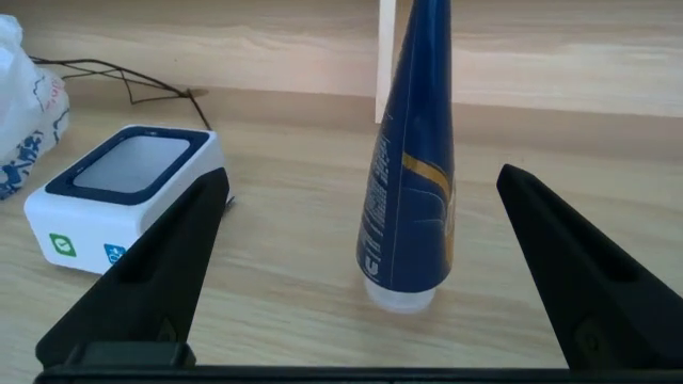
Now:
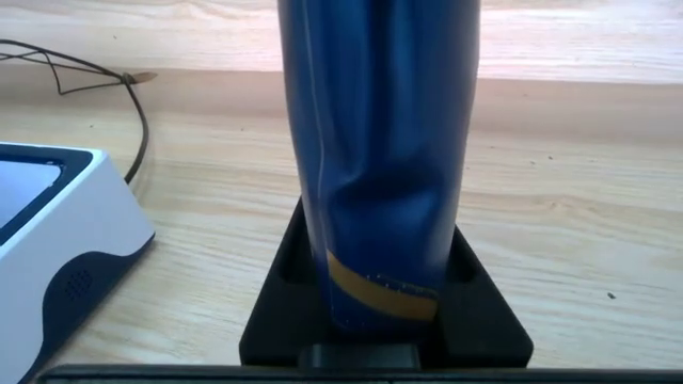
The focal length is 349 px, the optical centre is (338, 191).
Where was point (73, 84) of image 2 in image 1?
[141, 96]
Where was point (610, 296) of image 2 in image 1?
hidden
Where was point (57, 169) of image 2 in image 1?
[187, 142]
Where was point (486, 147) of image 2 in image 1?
[466, 150]
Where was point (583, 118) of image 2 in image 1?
[539, 134]
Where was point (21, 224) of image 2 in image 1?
[174, 173]
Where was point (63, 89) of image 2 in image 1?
[134, 99]
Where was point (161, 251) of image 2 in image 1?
[239, 208]
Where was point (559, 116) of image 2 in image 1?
[522, 131]
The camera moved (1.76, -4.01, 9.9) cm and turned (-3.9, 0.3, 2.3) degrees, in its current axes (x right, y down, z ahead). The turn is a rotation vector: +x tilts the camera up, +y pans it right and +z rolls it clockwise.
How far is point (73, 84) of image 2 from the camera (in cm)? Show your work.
In image 1: (141, 96)
Lens distortion: small
Corrected for the turn = (141, 96) rotated by (3.9, -0.3, -2.3) degrees = (130, 78)
Disparity in x = 130 − 73 = 57 px
Pixels from centre = 130 − 338 = -208 px
Depth = (focal length × move right − pixels from centre × move ahead) / disparity = (349 × 1.76 − (-208) × 9.9) / 57 = (614.24 − (-2059.2)) / 57 = 2673.44 / 57 = 46.9 cm
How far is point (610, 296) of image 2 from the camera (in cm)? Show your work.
In image 1: hidden, so can't triangulate
Estimated depth ≈ 16.3 cm
